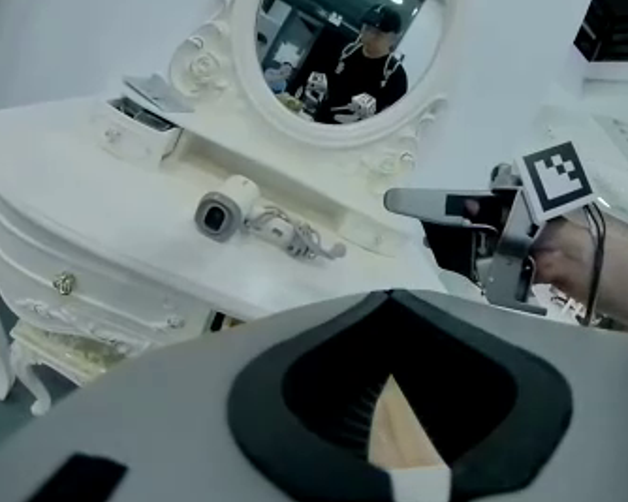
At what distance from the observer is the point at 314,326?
92 mm

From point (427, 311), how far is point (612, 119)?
415.9 centimetres

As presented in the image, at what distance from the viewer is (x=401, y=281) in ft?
2.112

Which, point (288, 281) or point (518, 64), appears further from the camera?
point (518, 64)

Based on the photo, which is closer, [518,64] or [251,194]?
[251,194]

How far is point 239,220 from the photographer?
0.449 metres

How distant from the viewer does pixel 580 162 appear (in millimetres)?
163

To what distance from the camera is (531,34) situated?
1.635ft

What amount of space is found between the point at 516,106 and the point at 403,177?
0.433 m

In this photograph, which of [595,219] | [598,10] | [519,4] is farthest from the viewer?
[598,10]

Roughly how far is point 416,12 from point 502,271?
0.677 meters

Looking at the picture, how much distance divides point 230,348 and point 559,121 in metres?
4.743

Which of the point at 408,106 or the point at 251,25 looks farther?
the point at 408,106

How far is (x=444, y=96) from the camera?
1.955 feet

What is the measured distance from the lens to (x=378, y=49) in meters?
0.566

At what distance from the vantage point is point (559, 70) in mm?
562

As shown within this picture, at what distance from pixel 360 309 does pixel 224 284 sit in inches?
13.19

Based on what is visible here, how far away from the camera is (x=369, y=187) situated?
720mm

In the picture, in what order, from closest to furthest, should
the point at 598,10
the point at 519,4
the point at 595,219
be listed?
the point at 595,219 < the point at 519,4 < the point at 598,10

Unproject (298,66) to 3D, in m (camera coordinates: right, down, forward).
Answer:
(-0.057, -0.433, 0.593)

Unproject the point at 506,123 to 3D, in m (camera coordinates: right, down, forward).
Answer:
(0.573, -0.357, 0.659)

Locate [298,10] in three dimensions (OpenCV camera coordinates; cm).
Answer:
(-6.7, -55.1, 51.8)

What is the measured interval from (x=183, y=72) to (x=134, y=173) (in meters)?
0.286
